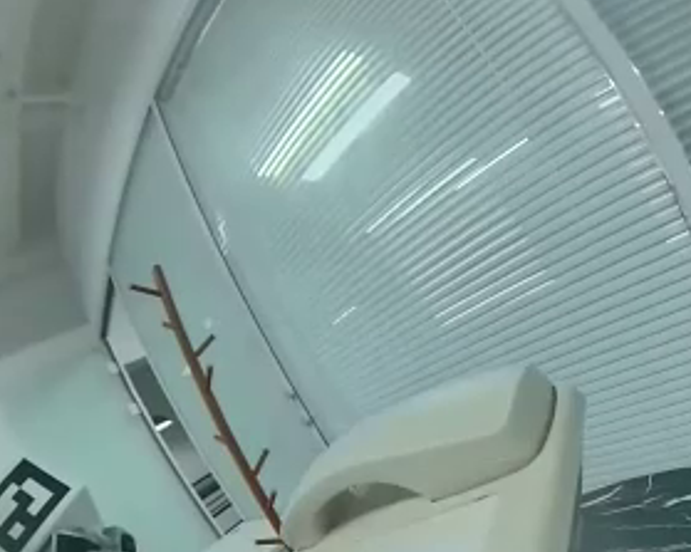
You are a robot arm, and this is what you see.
The surface at (x=196, y=337) — depth? Measure in m. Round it. Answer in JSON.
Answer:
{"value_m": 1.7}
Could you figure out which of the surface at (x=276, y=360) and the surface at (x=194, y=436) is farther away? Answer in JSON.
Answer:
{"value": "surface at (x=194, y=436)"}
The surface at (x=570, y=461) is less than 0.032 m from camera, true? Answer in JSON.
Answer:
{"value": false}
